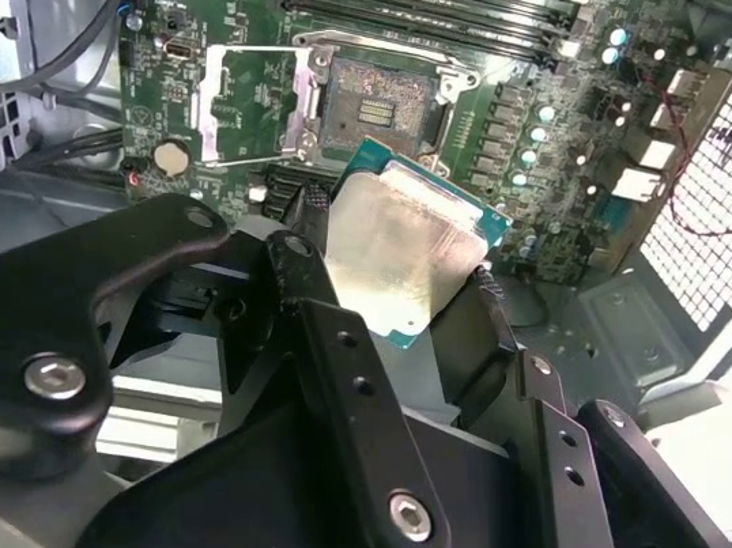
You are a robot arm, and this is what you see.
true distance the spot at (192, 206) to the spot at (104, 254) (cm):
2.7
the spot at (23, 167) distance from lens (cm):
32.3
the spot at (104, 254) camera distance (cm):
8.1
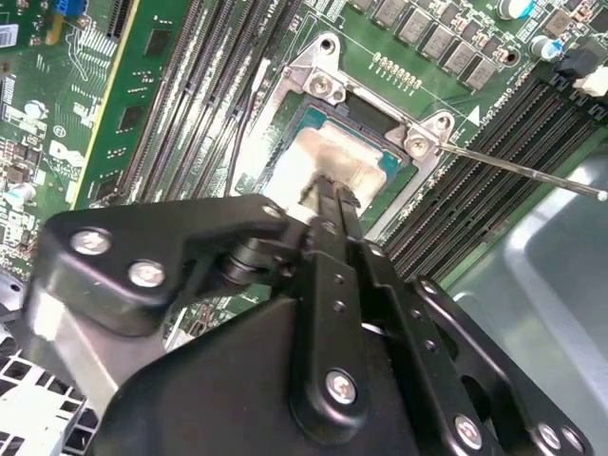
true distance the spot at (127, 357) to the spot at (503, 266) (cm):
16.9
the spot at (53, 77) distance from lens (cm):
15.0
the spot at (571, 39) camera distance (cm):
13.5
